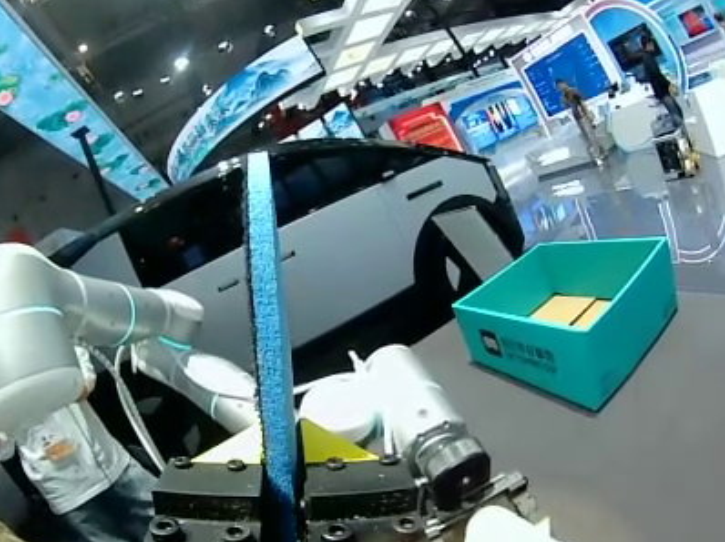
How far does pixel <91, 530> lie from the point of view of this shot?
A: 0.86 m
B: 0.41 m
C: 1.80 m
D: 0.20 m

A

Can you tell how far pixel <556, 377> is from the camera?
A: 0.32 m
B: 0.54 m
C: 0.19 m
D: 0.92 m

B

depth from camera for pixel <321, 8>
A: 10.20 m
B: 5.61 m

B

what's the real distance pixel <337, 164> to pixel <321, 8>
A: 7.56 m
B: 4.72 m

B

Work out how far pixel <337, 164> is from the camera's viewpoint.
A: 2.82 m
B: 0.76 m
C: 1.18 m
D: 1.82 m

A

